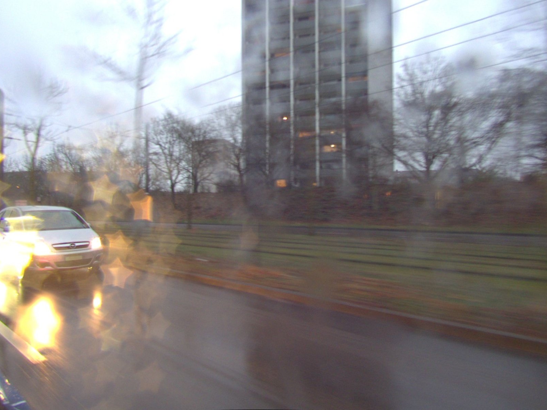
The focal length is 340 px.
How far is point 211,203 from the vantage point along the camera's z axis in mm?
41442

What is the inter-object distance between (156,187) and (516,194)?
163ft

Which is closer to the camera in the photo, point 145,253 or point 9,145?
point 145,253

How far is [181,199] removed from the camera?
47272mm

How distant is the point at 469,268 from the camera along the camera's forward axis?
24.5 ft

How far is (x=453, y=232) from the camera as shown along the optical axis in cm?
2053

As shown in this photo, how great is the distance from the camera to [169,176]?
4378 cm

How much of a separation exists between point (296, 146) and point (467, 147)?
1561 cm

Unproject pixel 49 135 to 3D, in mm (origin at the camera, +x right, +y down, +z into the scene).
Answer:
(-11328, -3425, 16819)

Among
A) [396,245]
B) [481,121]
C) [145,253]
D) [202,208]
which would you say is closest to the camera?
[145,253]

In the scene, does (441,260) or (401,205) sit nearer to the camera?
(441,260)

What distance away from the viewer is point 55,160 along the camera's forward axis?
3637 cm

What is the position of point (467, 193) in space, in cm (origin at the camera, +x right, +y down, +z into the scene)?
(1406, -84, 2523)

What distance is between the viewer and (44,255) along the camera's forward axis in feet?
25.4

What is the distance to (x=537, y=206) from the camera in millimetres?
21085

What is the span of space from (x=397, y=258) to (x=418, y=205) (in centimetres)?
1859

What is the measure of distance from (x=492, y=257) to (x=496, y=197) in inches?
668

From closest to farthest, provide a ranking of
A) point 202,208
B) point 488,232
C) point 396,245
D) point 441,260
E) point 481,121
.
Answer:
point 441,260 < point 396,245 < point 488,232 < point 481,121 < point 202,208

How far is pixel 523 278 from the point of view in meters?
6.54

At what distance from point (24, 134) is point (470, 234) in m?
24.9

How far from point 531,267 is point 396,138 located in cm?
2039

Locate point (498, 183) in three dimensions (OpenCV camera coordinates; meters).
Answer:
(16.10, -1.49, 25.02)

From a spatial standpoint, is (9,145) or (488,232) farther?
(9,145)
